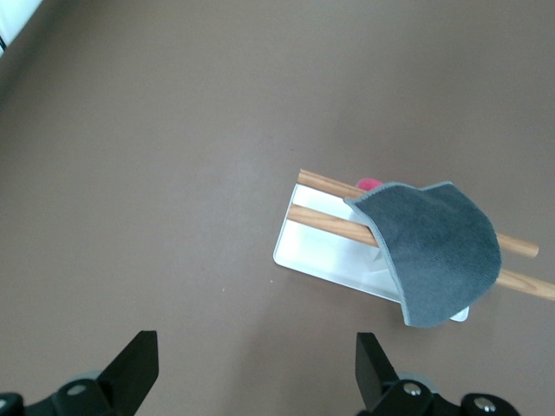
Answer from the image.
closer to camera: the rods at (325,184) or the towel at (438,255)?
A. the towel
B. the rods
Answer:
A
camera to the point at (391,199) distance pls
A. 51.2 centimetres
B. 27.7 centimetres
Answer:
B
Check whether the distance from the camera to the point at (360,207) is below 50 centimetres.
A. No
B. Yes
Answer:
B
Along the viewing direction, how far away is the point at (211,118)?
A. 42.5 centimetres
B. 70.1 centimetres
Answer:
A
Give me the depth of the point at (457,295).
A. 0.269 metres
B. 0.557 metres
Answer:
A
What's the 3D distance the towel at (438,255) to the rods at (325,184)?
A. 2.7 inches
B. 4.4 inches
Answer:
B
